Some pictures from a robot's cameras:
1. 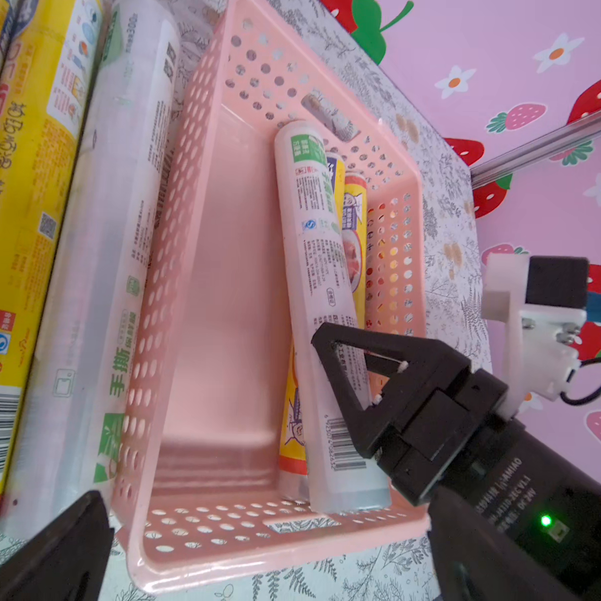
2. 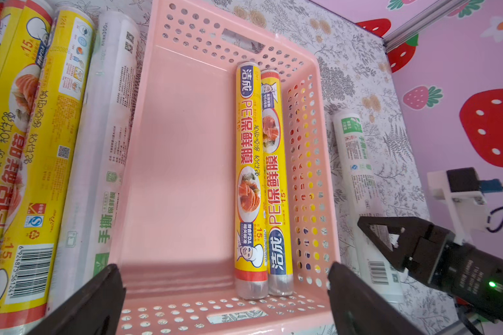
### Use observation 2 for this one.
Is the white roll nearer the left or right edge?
right

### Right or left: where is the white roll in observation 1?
left

